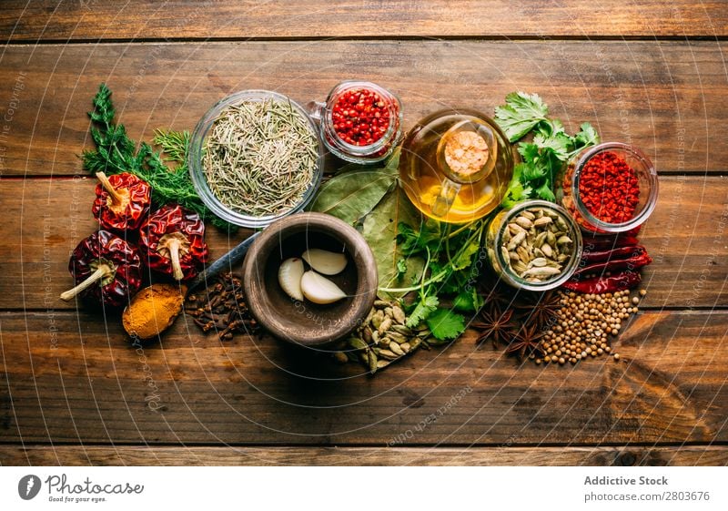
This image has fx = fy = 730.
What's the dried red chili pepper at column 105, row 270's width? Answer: 5.1 centimetres
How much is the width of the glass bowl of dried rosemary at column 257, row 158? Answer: 9.3 centimetres
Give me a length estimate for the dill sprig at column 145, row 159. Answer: 13.1 centimetres
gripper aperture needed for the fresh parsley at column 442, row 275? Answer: 6.9 centimetres
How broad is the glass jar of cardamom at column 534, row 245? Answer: 6.4 centimetres
